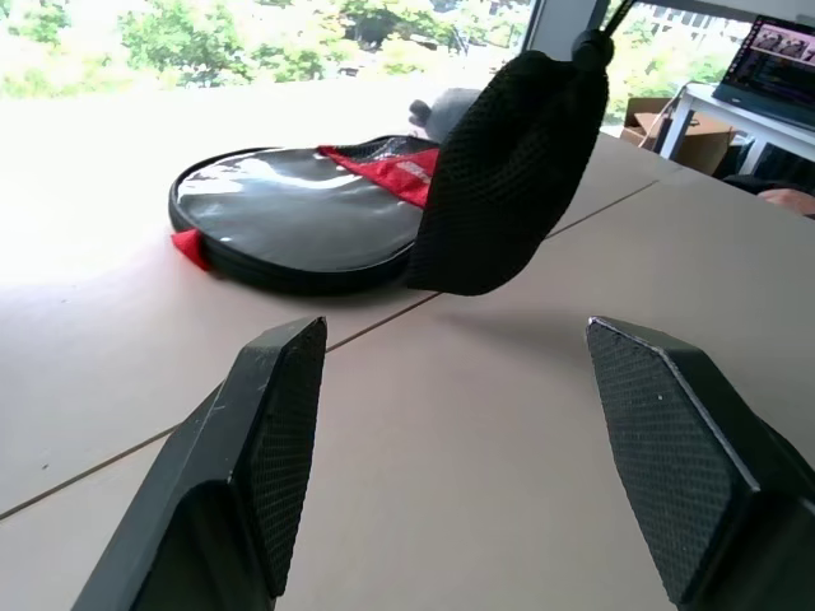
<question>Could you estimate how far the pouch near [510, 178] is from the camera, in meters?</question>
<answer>Depth: 0.215 meters.</answer>
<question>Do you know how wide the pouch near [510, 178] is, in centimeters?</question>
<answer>Just about 5.9 centimeters.</answer>
